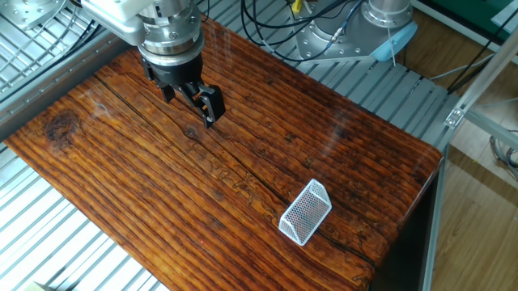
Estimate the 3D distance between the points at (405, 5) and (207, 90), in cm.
49.7
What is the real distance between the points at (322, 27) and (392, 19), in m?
0.216
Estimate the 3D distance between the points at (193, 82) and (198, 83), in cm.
1.3
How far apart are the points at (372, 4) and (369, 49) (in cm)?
11.8
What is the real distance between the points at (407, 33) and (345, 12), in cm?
15.5
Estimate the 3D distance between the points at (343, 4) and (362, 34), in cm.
8.8
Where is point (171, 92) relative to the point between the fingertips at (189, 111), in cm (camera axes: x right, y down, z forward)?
-3.3, -3.3, 0.2
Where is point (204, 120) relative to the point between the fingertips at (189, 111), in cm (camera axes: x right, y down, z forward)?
3.1, 1.8, -4.2
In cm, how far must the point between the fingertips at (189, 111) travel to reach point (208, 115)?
7.2
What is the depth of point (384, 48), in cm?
86.2
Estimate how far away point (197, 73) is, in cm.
53.4
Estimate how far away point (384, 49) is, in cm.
86.4
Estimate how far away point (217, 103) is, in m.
0.561
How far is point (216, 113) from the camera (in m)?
0.579
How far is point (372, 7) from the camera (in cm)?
81.6
